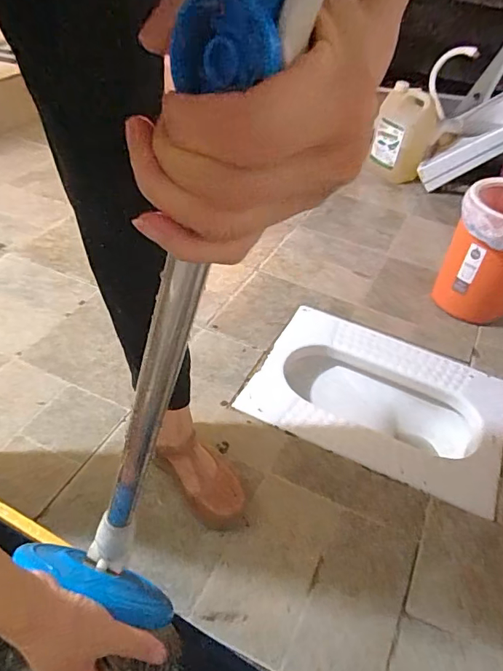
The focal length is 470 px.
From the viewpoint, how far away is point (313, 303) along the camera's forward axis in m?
1.253

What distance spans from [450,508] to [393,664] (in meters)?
0.318

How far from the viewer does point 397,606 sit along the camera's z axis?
0.683 metres

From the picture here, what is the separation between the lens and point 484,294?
122.0 centimetres

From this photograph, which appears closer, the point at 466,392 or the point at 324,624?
the point at 324,624

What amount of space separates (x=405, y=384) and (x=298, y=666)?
0.655m

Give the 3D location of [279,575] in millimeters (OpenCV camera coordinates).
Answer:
(44, 387, 703)

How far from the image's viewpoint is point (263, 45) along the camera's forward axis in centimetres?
17.2

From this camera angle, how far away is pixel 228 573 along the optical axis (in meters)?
0.695

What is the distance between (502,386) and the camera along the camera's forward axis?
109.3cm

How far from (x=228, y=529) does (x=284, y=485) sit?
0.139 metres

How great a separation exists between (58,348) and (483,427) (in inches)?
36.78

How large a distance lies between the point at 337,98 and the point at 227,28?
0.043 meters

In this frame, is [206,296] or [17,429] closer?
[17,429]

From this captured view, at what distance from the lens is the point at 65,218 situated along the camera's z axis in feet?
4.756

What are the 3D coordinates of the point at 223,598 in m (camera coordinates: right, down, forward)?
(-0.043, 0.405, 0.666)

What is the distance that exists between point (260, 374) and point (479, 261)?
57.4 cm

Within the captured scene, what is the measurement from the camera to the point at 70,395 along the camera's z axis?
37.19 inches

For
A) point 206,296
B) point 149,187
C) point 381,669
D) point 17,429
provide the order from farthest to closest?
point 206,296
point 17,429
point 381,669
point 149,187

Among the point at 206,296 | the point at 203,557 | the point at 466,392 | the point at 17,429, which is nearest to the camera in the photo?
the point at 203,557

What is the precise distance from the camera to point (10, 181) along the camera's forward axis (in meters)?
1.749

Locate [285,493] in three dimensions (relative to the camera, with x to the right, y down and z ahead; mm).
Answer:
(62, 292, 824)

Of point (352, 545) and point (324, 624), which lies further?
point (352, 545)
